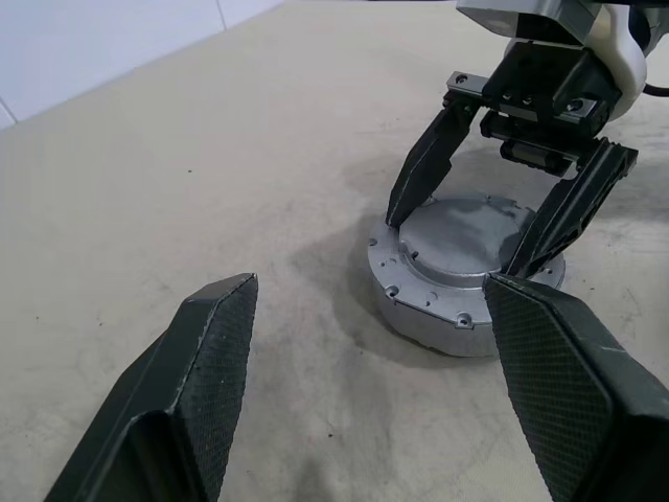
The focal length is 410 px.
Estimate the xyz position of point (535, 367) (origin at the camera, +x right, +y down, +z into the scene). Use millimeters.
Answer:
(38, 22, 78)

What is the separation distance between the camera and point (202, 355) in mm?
67

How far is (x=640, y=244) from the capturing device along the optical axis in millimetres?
231

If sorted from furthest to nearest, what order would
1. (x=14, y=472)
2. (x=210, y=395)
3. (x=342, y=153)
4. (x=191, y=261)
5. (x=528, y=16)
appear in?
(x=342, y=153) → (x=191, y=261) → (x=14, y=472) → (x=528, y=16) → (x=210, y=395)

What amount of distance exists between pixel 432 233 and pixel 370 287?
4.8cm

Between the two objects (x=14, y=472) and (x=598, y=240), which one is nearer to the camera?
(x=14, y=472)

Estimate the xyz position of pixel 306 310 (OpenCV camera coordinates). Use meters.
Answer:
(-0.017, 0.031, 0.224)

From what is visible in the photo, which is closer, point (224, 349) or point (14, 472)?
point (224, 349)

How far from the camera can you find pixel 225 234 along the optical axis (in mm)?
283

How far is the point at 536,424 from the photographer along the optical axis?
7.8 cm

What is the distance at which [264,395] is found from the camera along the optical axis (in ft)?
0.62

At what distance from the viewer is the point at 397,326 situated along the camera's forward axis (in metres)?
0.20

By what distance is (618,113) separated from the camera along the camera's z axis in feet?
0.60

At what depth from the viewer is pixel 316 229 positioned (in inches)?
10.67

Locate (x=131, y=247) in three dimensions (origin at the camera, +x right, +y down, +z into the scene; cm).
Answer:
(-14.5, -0.4, 28.6)

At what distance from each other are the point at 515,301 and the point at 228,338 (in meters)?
0.06

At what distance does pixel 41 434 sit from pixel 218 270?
11.9cm

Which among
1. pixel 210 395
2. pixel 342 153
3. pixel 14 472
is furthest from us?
pixel 342 153

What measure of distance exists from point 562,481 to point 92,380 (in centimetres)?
21.8

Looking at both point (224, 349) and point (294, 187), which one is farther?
point (294, 187)

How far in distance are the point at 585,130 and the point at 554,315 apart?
136 millimetres

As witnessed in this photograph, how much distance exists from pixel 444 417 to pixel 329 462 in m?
0.05

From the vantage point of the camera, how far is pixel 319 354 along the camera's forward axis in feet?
0.67
